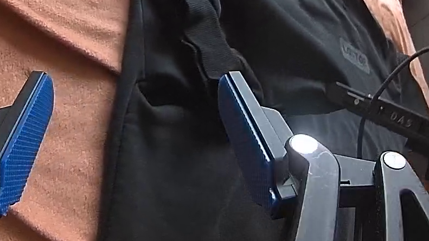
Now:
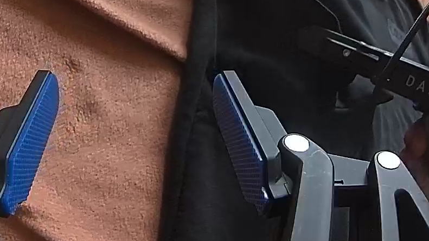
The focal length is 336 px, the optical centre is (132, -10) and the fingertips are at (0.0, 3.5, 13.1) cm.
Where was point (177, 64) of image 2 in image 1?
[114, 77]
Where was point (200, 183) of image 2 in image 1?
[131, 172]
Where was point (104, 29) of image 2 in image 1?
[55, 48]
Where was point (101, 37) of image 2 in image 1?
[53, 54]
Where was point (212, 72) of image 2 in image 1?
[142, 82]
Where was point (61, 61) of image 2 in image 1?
[21, 72]
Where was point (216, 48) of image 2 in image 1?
[143, 65]
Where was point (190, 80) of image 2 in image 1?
[122, 89]
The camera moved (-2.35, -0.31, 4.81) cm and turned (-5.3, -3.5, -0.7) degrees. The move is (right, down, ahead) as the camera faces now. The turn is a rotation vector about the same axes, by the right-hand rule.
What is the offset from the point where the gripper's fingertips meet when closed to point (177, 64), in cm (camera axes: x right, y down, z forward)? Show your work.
In image 1: (114, 77)
Lens distortion: small
Without the rotation = (114, 77) rotated by (5.3, 3.5, 0.7) degrees = (134, 44)
Parallax in x = 134 - 177 = -43 px
Pixels from centre = 134 - 132 = 2 px
Depth = (focal length × move right - pixels from centre × move ahead) / parallax = (336 × (-2.35) - 2 × 4.81) / (-43) = (-789.6 - 9.62) / (-43) = -799.22 / (-43) = 18.6 cm
Right of the camera ≈ 2.6 cm
Down from the camera ≈ 4.2 cm
Offset = (right, down, depth) - fingertips = (2.6, 4.2, 18.6) - (0.0, 3.5, 13.1) = (2.6, 0.7, 5.5) cm
Between the fingers? no
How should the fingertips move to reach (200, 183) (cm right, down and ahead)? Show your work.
In image 1: (131, 172)
Lens distortion: too large to triangulate
Depth ≈ 14.9 cm
Right of the camera ≈ 3.5 cm
Down from the camera ≈ 9.8 cm
Offset = (right, down, depth) - fingertips = (3.5, 9.8, 14.9) - (0.0, 3.5, 13.1) = (3.5, 6.3, 1.8) cm
Between the fingers? no
